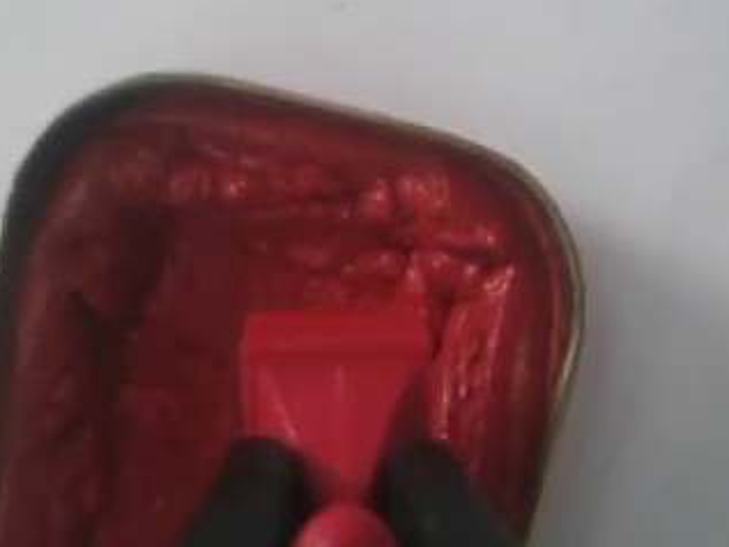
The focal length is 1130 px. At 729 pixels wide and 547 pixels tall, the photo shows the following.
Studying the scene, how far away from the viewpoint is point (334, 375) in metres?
0.116

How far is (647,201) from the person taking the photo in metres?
0.191

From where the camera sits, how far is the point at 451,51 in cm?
19.2

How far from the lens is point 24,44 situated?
0.636 ft

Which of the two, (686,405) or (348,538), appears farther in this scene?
(686,405)

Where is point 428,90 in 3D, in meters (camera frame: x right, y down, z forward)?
(0.011, -0.031, 0.192)

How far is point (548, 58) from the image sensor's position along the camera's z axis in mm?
192

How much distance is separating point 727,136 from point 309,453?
11.0 cm

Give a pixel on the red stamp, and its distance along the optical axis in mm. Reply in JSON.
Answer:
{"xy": [334, 380], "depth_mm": 116}

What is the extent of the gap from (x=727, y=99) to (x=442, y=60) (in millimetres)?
48

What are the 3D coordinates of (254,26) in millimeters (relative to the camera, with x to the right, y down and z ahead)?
(-19, -42, 193)

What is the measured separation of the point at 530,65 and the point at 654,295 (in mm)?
44

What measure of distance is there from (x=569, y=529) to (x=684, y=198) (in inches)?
2.29

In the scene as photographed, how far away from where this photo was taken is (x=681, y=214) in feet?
0.626

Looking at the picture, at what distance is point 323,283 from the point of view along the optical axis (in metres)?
0.168

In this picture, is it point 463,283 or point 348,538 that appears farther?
point 463,283

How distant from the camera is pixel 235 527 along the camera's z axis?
0.100 metres

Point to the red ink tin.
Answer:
(67,355)
